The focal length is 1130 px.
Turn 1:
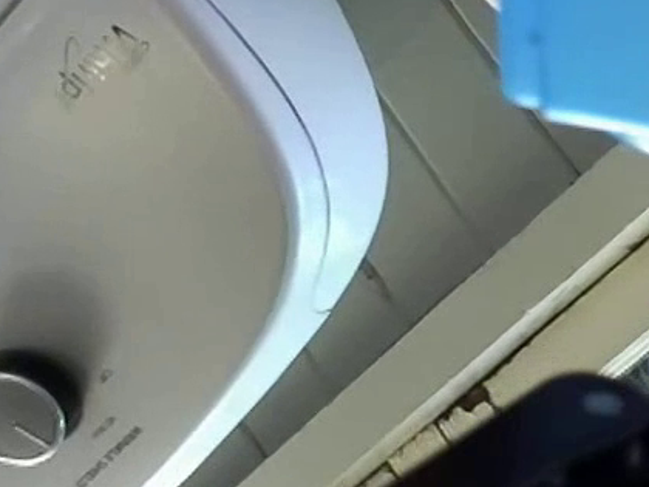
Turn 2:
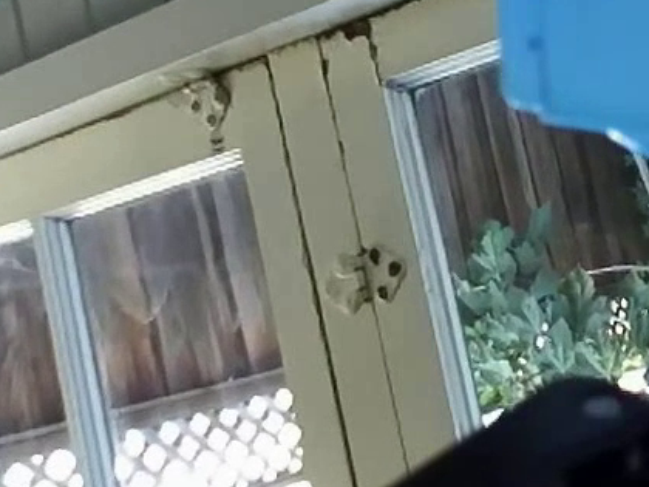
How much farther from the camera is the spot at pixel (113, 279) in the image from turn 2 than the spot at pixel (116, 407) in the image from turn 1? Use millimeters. 473 mm
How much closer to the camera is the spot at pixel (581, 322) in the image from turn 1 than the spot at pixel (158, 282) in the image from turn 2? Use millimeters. 266 mm
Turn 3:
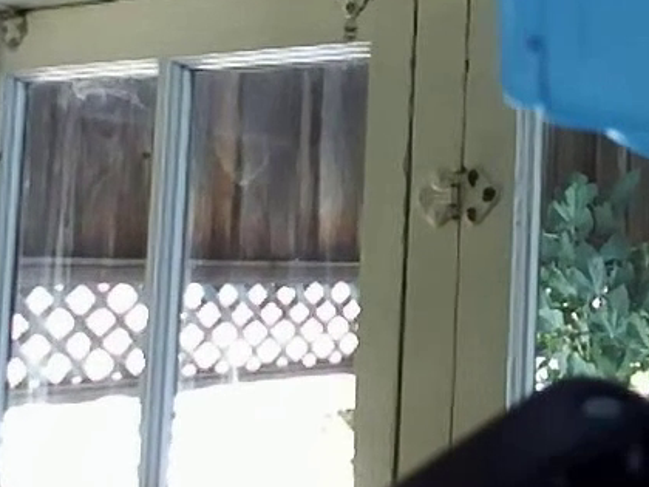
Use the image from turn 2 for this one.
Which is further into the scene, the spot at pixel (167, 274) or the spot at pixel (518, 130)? The spot at pixel (167, 274)
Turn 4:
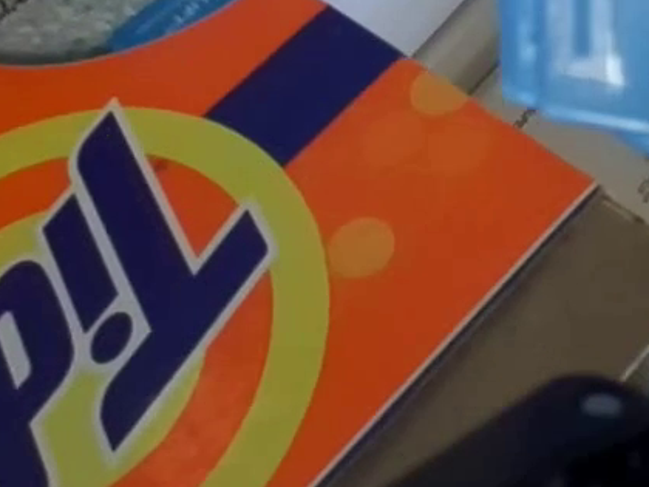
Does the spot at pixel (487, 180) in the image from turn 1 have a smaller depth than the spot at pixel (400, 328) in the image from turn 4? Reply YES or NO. NO
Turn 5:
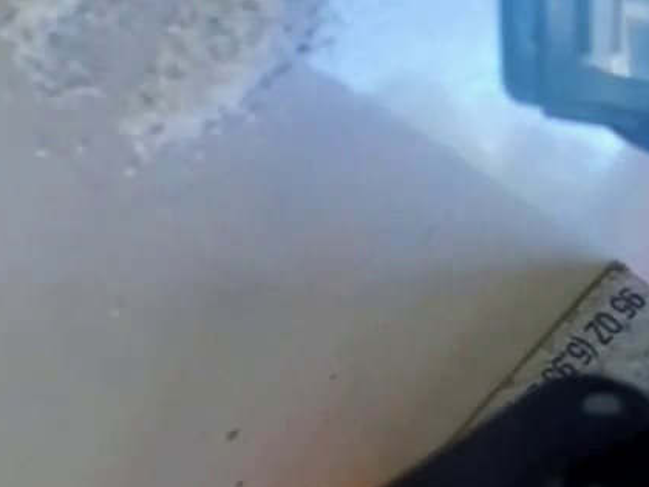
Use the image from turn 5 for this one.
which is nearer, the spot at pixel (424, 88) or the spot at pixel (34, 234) The spot at pixel (34, 234)
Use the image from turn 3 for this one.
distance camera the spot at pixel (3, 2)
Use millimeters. 1226 mm
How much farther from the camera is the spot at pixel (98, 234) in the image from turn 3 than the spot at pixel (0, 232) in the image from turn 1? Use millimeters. 623 mm
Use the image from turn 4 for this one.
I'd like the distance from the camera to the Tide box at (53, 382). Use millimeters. 277 mm
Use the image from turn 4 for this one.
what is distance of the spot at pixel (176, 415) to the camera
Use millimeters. 262 mm
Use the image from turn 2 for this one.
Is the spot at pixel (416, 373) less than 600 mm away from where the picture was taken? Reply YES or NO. NO
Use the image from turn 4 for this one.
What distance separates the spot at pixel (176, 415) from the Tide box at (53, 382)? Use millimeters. 32 mm
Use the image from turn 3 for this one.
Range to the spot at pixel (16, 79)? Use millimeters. 1253 mm
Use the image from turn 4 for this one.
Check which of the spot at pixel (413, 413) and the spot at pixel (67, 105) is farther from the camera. The spot at pixel (67, 105)
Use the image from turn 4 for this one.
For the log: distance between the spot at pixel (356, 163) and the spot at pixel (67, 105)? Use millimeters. 84 mm
